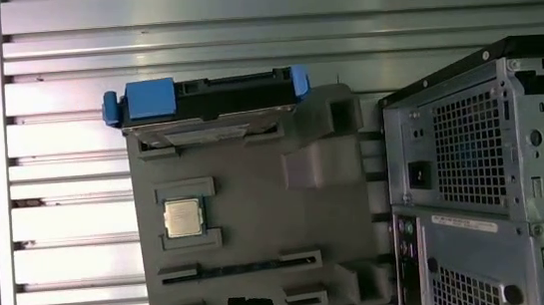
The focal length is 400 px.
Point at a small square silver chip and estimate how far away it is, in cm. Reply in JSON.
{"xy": [182, 217], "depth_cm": 35.5}
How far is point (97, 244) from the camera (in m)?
0.372
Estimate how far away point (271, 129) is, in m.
0.342
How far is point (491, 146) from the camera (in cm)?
25.2
